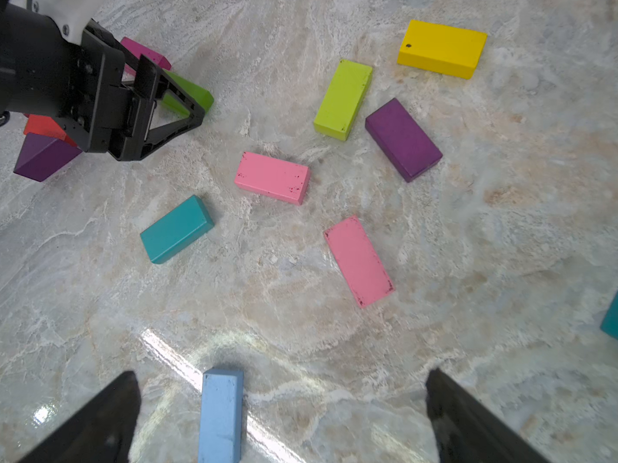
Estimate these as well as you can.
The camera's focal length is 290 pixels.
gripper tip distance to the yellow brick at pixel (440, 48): 26.2 centimeters
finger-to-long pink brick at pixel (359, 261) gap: 13.6 centimeters
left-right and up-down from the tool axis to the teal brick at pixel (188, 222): 8.8 centimeters left / 2.8 centimeters down
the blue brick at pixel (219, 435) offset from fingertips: 5.0 centimeters left / 14.0 centimeters down / 6.3 centimeters forward
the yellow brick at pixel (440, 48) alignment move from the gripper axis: 12.3 centimeters right / 9.8 centimeters up
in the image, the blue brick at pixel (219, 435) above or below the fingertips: below
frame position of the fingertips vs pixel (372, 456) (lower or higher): higher
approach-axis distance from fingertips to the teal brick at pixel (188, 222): 16.3 centimeters
